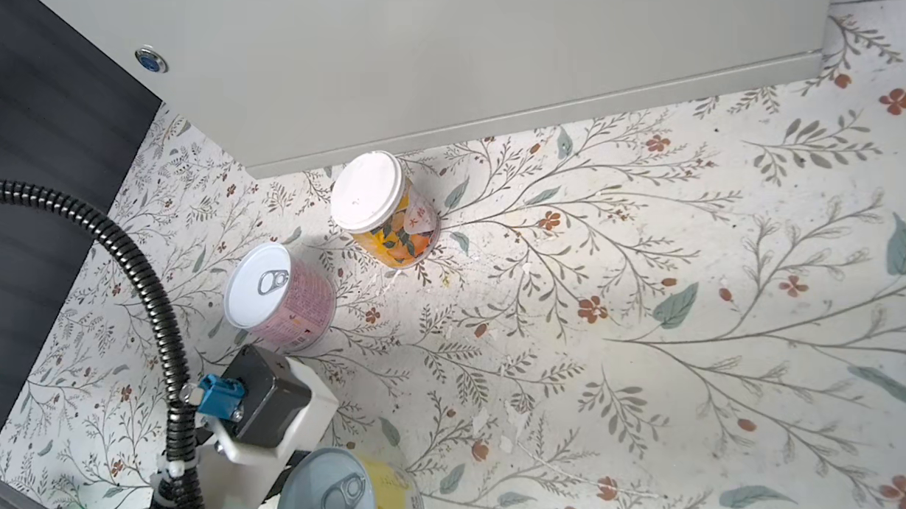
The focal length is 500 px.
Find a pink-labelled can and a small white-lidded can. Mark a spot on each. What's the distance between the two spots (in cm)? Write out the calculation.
Pink-labelled can: pixel (281, 292), depth ~ 40.4 cm
Small white-lidded can: pixel (388, 218), depth ~ 37.4 cm
Offset across the image ~ 10.3 cm
Depth offset = 40.4 - 37.4 = 3.0 cm
Total distance = sqrt(offset across the image**2 + depth offset**2) = sqrt(10.3**2 + 3.0**2) = 10.7 cm
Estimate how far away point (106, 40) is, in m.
0.435
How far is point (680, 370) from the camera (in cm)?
29.2
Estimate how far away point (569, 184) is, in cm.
38.1
